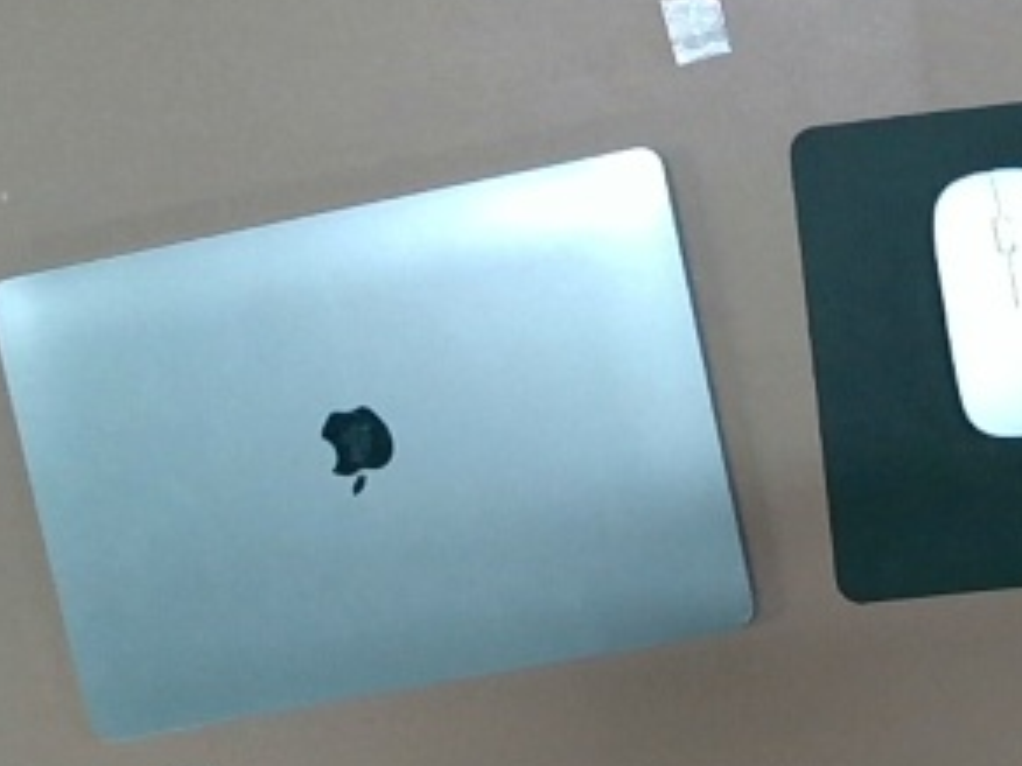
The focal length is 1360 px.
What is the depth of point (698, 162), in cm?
58.1
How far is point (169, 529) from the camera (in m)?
0.594
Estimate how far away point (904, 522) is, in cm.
58.9
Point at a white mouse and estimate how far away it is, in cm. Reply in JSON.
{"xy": [1013, 292], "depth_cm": 57.7}
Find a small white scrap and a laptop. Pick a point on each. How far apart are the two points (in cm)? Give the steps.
Small white scrap: at (694, 12), depth ~ 57.5 cm
Laptop: at (393, 442), depth ~ 58.6 cm
Offset across the image ~ 22.5 cm
Depth offset = 58.6 - 57.5 = 1.1 cm
Straight-line distance = sqrt(offset across the image**2 + depth offset**2) = sqrt(22.5**2 + 1.1**2) = 22.5 cm
